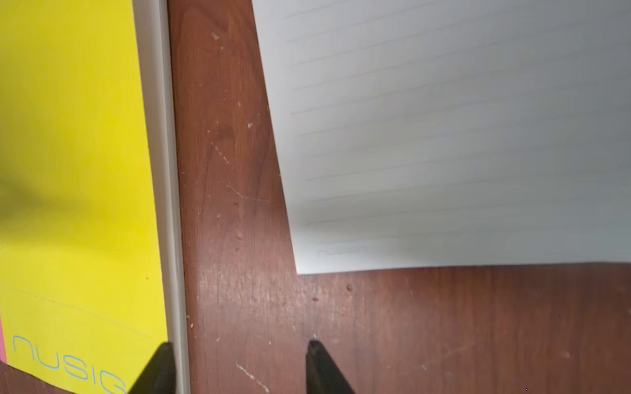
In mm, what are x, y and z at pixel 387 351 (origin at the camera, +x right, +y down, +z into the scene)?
(27, 56, 138)

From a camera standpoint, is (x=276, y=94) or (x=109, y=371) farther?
(x=109, y=371)

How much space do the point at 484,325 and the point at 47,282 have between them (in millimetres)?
218

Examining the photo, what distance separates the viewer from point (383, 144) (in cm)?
12.1

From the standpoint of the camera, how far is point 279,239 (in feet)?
0.444

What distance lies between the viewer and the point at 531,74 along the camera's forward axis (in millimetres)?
110

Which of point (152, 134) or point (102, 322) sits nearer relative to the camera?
point (152, 134)

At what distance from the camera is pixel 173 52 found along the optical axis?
12.6 centimetres

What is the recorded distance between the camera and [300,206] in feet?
0.426

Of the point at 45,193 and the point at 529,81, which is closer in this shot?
the point at 529,81

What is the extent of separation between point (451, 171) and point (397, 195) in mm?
19

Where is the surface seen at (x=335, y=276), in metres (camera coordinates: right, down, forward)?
(0.007, 0.030, 0.135)

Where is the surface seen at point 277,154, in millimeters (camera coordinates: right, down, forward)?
(-16, -16, 127)

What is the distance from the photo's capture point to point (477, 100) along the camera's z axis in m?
0.114

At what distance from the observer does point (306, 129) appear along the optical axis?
123mm

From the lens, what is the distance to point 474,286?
0.127m

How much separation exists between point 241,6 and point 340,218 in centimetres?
8.4

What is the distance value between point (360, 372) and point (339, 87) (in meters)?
0.107

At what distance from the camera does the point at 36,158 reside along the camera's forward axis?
0.486 feet

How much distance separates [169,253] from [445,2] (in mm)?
141

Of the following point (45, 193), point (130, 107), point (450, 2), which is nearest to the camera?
point (450, 2)

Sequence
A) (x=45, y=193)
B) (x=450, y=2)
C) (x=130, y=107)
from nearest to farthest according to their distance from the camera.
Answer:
1. (x=450, y=2)
2. (x=130, y=107)
3. (x=45, y=193)

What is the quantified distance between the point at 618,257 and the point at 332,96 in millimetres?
97
